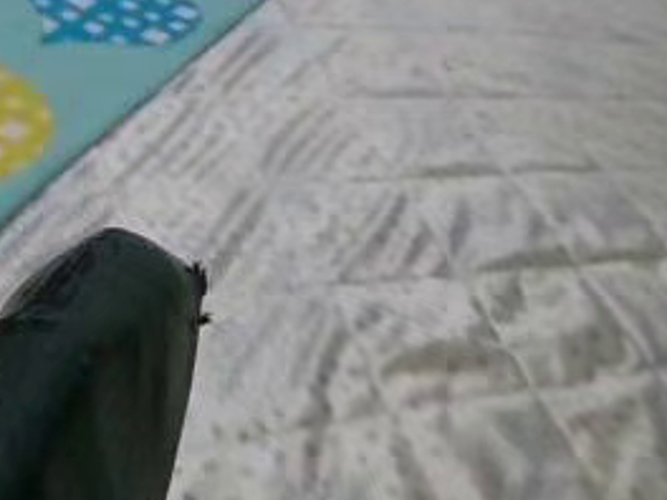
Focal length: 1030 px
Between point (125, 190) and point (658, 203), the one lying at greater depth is point (658, 203).
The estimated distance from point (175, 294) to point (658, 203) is 73 centimetres.
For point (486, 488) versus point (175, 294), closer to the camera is point (175, 294).
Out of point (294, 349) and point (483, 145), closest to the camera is point (294, 349).
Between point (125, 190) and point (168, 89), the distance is 11 centimetres.
